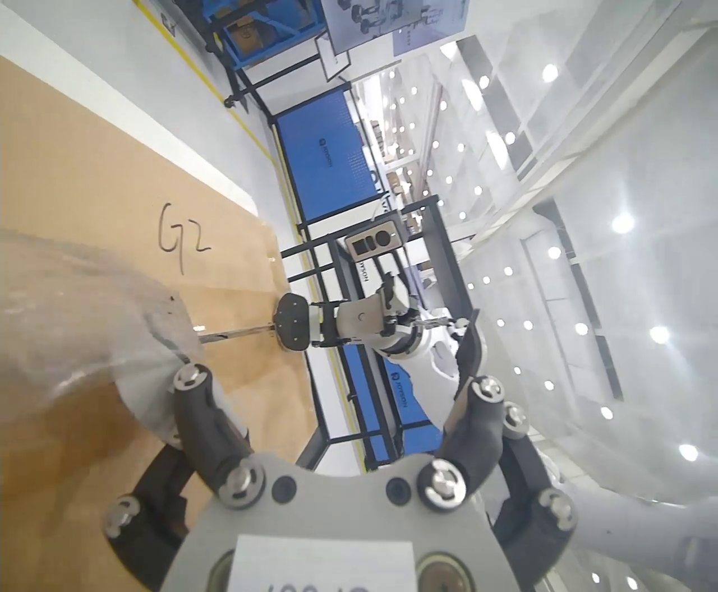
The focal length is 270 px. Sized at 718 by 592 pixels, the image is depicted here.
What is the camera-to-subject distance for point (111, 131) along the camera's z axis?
5.17 inches

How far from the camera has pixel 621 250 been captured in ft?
10.645

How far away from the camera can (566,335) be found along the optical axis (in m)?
4.239

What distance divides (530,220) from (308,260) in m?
3.846

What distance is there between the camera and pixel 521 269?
469.2 cm

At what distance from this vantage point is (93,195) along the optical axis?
0.376 feet

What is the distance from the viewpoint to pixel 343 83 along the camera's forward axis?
3.081 metres

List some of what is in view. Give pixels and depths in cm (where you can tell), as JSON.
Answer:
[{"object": "box", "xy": [84, 185], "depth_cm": 11.1}, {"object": "crumpled clear film", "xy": [73, 314]}]

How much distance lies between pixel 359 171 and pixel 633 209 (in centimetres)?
337.0

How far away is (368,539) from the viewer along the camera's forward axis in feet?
0.163

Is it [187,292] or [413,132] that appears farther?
[413,132]

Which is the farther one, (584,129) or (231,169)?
(584,129)

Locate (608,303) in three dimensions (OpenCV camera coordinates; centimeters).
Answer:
(373.2, 3.0, 357.5)

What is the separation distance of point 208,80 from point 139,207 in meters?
2.728

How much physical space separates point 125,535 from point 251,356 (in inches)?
5.97

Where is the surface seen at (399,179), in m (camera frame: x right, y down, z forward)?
(1.045, -2.272, 4.995)

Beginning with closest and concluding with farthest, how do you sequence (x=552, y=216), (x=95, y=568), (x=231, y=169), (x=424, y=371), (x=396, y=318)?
(x=95, y=568)
(x=396, y=318)
(x=424, y=371)
(x=231, y=169)
(x=552, y=216)

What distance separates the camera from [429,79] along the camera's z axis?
411.5 cm
